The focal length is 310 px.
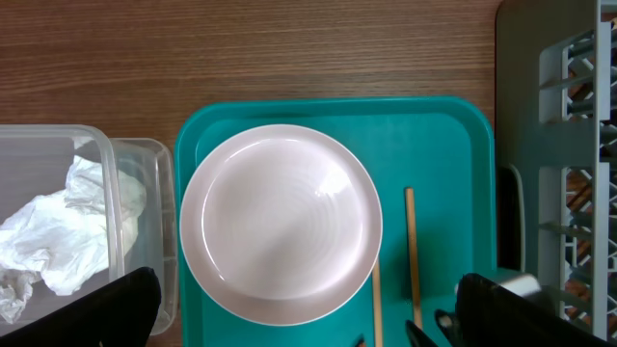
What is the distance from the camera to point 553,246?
0.25 metres

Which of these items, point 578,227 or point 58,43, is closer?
point 578,227

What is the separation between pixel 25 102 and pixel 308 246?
0.31m

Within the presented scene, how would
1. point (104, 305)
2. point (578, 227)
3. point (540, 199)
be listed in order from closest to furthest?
point (104, 305), point (578, 227), point (540, 199)

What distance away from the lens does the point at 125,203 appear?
27.8 centimetres

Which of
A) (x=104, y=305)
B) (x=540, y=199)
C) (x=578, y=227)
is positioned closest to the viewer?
(x=104, y=305)

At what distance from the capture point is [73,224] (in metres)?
0.28

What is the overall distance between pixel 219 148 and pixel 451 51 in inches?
9.71

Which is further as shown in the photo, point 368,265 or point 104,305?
point 368,265

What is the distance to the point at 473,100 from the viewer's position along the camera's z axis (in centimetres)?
31.2

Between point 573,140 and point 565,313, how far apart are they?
0.14 metres

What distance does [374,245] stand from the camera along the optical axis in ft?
0.96

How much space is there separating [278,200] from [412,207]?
5.18 inches

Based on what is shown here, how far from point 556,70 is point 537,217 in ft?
0.39

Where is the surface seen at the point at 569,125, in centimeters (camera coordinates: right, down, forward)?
(19.4, -3.6, 23.2)

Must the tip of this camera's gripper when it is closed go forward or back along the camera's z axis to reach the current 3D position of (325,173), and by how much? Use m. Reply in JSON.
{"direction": "forward", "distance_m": 0.209}

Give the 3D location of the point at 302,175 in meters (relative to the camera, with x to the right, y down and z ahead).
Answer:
(-0.007, 0.001, 0.304)

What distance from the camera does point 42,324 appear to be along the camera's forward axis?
0.197 ft

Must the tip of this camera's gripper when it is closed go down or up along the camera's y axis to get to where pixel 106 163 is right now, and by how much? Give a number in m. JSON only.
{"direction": "up", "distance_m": 0.041}

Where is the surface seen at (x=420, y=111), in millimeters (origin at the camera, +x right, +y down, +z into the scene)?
(108, -62, 306)

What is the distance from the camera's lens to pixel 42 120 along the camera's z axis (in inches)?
12.02

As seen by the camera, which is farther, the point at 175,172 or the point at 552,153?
the point at 175,172

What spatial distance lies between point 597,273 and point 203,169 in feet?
1.03

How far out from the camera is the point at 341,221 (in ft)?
1.00

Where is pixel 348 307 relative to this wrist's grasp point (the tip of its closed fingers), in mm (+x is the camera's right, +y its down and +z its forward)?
(39, 99, 215)

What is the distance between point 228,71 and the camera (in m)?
0.31

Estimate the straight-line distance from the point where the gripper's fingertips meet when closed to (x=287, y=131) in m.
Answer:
0.21
